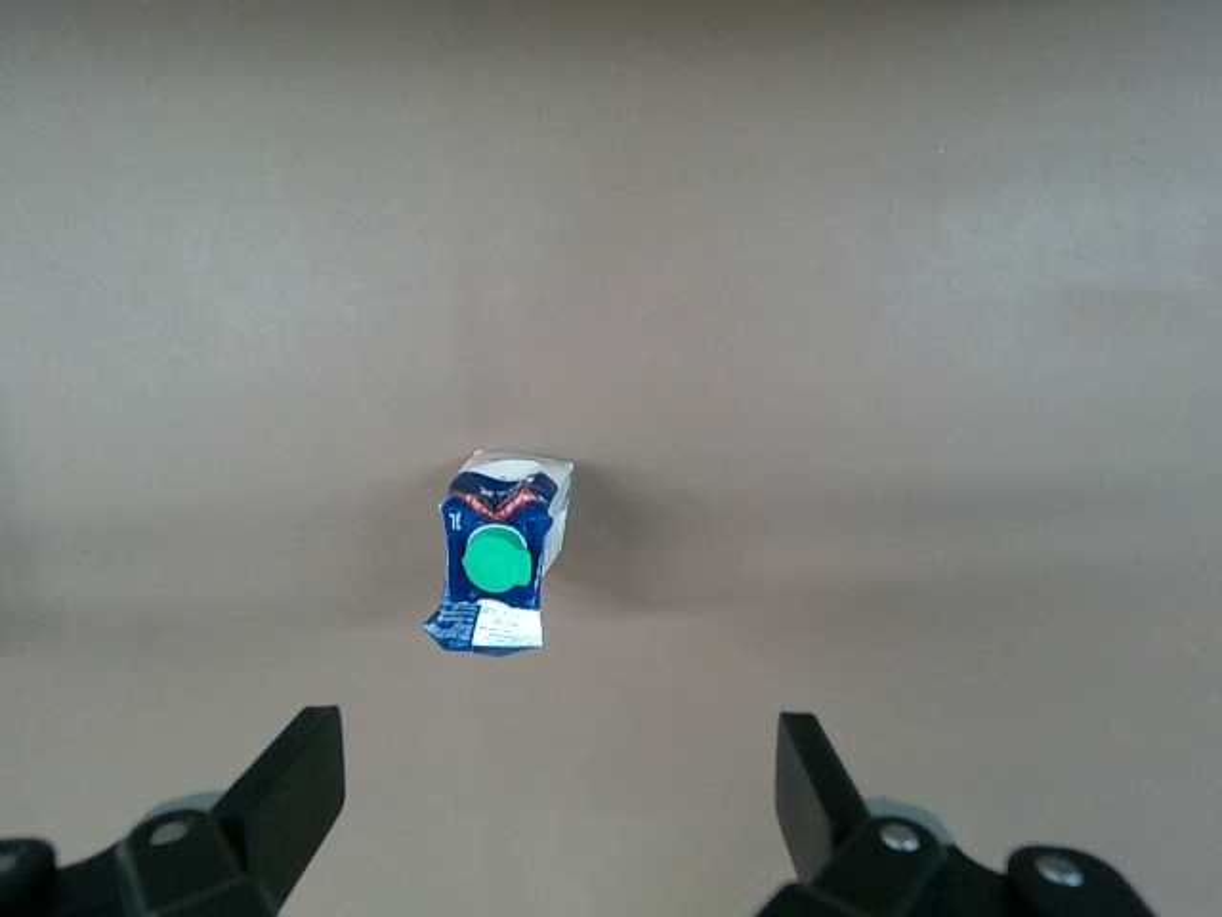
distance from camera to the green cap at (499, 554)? I'd estimate 370 mm.
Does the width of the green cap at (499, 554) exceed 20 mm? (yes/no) yes
